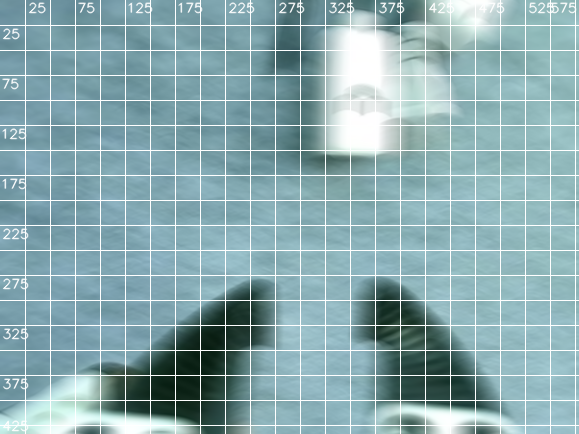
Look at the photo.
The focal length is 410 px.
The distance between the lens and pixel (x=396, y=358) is 94 mm.
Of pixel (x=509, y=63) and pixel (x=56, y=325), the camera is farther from pixel (x=509, y=63).
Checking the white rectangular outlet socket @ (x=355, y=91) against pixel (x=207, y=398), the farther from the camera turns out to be the white rectangular outlet socket @ (x=355, y=91).
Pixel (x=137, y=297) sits 170 mm from the camera.
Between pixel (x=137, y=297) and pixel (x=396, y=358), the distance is 118 mm.
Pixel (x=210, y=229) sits 175 mm from the camera.
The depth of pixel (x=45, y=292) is 163 mm.
